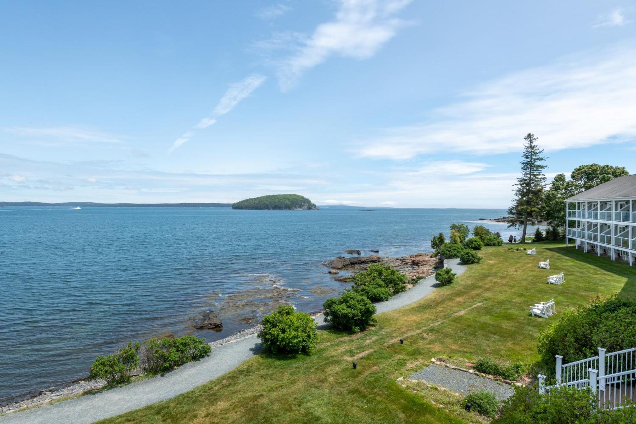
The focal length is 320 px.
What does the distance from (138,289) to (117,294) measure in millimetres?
2014

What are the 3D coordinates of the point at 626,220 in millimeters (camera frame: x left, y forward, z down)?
(-26713, 27844, 716)

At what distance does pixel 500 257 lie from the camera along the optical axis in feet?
118

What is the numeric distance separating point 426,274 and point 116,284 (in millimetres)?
31965

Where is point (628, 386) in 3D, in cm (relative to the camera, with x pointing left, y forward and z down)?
(-906, 938, 510)

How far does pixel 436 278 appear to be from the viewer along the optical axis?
90.3 ft

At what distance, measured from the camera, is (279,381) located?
12.9 meters

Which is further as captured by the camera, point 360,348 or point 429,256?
point 429,256

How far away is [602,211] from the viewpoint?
3130 centimetres

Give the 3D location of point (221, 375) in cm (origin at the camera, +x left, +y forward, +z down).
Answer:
(415, 1381, 704)

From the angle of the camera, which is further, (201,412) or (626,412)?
(201,412)

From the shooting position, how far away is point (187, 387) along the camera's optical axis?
12.9 metres

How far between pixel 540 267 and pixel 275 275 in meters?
27.2

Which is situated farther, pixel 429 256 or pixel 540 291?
pixel 429 256

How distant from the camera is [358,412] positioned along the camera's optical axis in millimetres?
10469

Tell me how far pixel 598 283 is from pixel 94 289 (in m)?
42.9

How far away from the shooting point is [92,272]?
38844mm

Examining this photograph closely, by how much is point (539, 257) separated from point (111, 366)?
3835cm

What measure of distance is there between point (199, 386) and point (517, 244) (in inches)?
1901

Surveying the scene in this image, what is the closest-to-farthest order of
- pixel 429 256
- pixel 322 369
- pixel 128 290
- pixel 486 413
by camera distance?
pixel 486 413 → pixel 322 369 → pixel 128 290 → pixel 429 256

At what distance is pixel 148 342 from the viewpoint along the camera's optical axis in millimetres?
19438

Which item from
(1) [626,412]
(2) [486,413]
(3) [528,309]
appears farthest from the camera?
(3) [528,309]

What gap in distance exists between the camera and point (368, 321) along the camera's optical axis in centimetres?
1859
